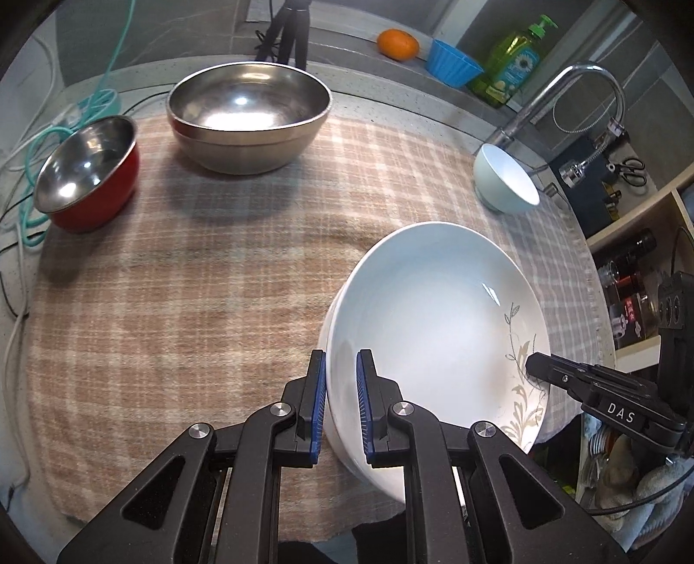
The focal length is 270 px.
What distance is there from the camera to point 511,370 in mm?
173

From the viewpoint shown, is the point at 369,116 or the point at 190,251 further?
the point at 369,116

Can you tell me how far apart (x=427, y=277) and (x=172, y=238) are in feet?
0.632

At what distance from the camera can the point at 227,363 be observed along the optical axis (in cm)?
16.3

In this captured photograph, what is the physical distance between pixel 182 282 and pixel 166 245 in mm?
35

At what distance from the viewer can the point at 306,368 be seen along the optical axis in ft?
0.592

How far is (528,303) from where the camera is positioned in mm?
177

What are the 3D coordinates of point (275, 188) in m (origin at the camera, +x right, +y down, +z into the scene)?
(-0.064, -0.083, 0.223)

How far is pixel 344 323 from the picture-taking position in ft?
0.435

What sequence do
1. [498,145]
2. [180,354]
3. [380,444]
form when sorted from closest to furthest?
[380,444]
[180,354]
[498,145]

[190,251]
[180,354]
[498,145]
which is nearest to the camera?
[180,354]

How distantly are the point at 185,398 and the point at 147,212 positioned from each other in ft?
0.505

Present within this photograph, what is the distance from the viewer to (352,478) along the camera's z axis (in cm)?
15.7

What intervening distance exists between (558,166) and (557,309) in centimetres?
52.9

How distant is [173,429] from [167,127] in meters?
0.300

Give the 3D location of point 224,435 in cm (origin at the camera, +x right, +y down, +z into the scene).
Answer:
(-3.7, 4.7, 6.5)

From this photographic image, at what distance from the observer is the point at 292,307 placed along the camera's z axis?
193 mm

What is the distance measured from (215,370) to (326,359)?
0.319ft

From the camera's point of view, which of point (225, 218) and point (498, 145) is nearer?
point (225, 218)

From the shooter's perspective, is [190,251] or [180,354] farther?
[190,251]

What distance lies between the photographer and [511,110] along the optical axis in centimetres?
50.7

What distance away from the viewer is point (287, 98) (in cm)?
22.0

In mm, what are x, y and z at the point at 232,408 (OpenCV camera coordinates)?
(-76, 83, 152)
